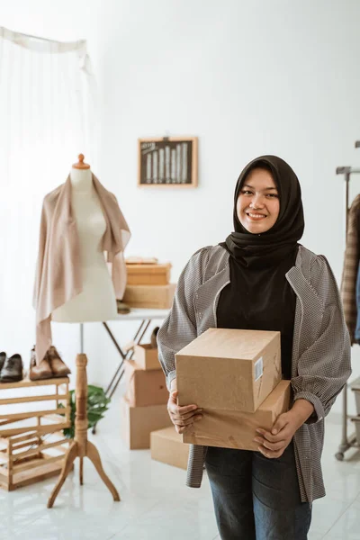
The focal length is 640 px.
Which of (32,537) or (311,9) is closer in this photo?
(32,537)

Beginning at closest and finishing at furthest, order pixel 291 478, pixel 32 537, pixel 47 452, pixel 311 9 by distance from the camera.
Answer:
pixel 291 478, pixel 32 537, pixel 47 452, pixel 311 9

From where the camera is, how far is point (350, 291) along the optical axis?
328 cm

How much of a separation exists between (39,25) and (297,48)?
1878 millimetres

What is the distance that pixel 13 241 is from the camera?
4363mm

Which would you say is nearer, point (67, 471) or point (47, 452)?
point (67, 471)

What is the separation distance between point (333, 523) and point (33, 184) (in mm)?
2904

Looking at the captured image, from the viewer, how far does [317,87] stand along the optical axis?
4.25m

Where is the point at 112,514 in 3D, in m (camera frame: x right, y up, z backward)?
(-0.30, -1.08, -2.81)

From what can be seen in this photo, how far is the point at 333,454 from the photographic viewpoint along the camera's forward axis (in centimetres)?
360

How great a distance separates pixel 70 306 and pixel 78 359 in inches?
10.3

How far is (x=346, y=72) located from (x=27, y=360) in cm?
299

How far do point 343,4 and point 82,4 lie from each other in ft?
6.23

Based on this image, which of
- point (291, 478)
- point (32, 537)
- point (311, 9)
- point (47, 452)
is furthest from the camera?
point (311, 9)

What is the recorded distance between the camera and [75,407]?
3.40 meters

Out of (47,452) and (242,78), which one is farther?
(242,78)

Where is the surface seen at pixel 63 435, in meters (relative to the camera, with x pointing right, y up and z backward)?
(-0.63, -0.89, -3.41)

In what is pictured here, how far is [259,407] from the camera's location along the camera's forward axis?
1.44 meters

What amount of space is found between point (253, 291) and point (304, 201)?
2807mm

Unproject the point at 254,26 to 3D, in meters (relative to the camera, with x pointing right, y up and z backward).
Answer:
(0.51, 1.67, -4.37)

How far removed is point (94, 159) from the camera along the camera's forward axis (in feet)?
15.9

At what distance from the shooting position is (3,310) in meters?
4.37

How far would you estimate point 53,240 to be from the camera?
9.62 ft
